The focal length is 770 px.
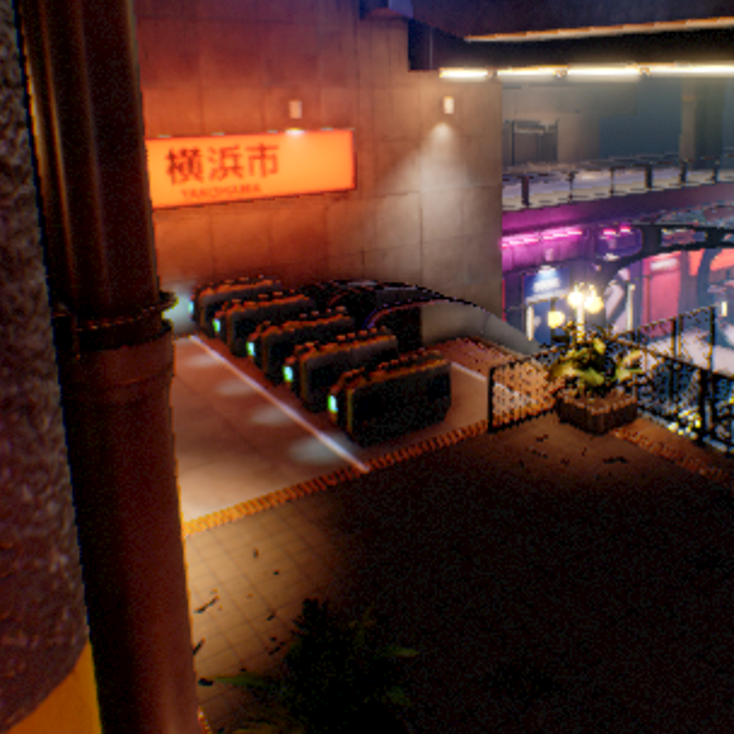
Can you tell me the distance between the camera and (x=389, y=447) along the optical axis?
43.5 feet

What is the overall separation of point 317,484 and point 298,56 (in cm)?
1147

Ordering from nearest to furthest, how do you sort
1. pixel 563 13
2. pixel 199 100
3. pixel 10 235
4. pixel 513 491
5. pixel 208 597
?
pixel 10 235 < pixel 208 597 < pixel 513 491 < pixel 563 13 < pixel 199 100

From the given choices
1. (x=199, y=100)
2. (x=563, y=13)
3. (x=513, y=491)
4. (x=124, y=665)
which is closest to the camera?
(x=124, y=665)

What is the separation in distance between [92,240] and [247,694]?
7.72m

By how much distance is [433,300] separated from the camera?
58.7 feet

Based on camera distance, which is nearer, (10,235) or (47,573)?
(10,235)

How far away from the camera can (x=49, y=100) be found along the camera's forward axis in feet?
5.10

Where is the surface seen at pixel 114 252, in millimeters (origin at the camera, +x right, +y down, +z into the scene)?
(-501, -249, 1662)

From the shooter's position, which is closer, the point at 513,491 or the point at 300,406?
the point at 513,491

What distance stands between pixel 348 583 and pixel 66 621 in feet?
28.8

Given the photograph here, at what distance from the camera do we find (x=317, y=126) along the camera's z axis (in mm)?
19559

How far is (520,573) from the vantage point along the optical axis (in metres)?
9.84

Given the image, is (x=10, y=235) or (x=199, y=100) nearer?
(x=10, y=235)

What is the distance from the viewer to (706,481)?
11.4 m

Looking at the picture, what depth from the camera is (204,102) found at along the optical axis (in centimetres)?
1806

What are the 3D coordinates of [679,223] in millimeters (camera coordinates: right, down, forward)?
(11391, -5214, 26222)

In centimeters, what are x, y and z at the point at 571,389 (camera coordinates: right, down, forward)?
(374, 36, 1379)

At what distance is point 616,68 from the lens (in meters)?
14.8

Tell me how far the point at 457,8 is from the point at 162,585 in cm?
1619

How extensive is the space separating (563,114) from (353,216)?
40319 millimetres

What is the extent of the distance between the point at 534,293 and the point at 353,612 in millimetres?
22811

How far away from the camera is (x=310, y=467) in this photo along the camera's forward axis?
12849mm
